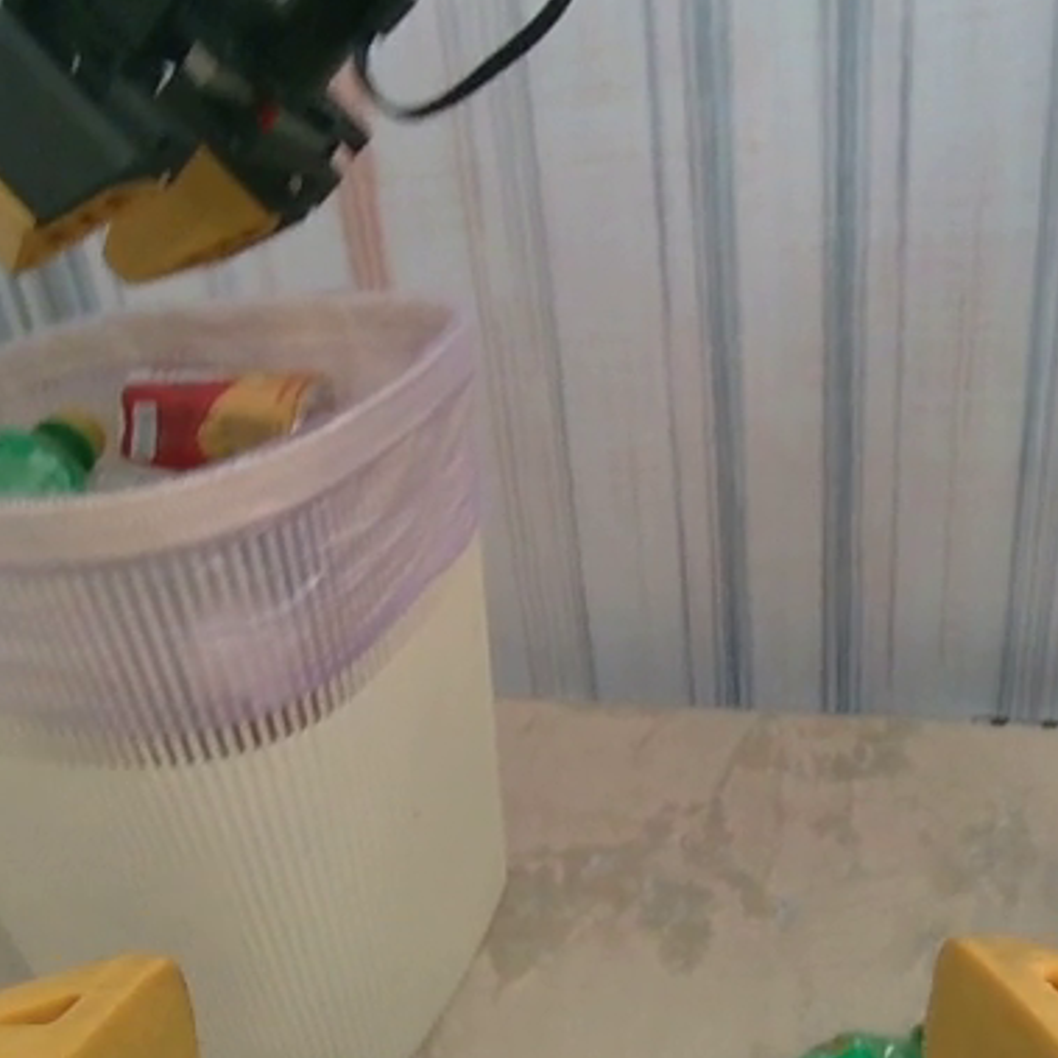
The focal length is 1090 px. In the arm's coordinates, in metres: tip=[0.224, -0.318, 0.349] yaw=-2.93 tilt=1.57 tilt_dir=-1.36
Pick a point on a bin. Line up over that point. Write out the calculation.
Bin: at (191, 771)
Spot straight below the gripper: below the picture
Offset right in the picture ≈ -0.139 m
Offset up in the picture ≈ 0.237 m
Picture right, in the arm's axes = (cos(yaw), sin(yaw)) = (cos(-2.93), sin(-2.93)) = (-0.978, -0.210)
Picture up, in the arm's axes = (-sin(yaw), cos(yaw)) = (0.210, -0.978)
Move = offset right × picture right + offset up × picture up = -0.139 × (-0.978, -0.210) + 0.237 × (0.210, -0.978) = (0.186, -0.203) m
Target = tip + move = (0.224, -0.318) + (0.186, -0.203) = (0.410, -0.521) m
Length of the move = √(0.186² + (-0.203)²) = 0.275 m
Lined up before moving (within 0.02 m)? 0.275 ≥ 0.02, so no
